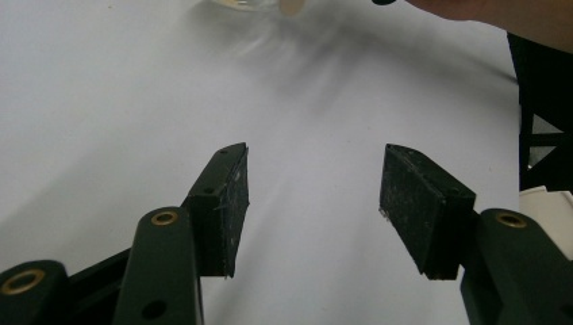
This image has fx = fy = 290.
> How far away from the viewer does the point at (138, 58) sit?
Roughly 20.0 cm.
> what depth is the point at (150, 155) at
Roughly 17.0 cm.
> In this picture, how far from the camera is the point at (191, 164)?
Roughly 17.4 cm.
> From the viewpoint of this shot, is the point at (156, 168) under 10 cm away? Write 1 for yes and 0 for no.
0
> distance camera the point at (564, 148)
Roughly 37.8 cm.
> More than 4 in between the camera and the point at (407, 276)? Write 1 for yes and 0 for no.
1
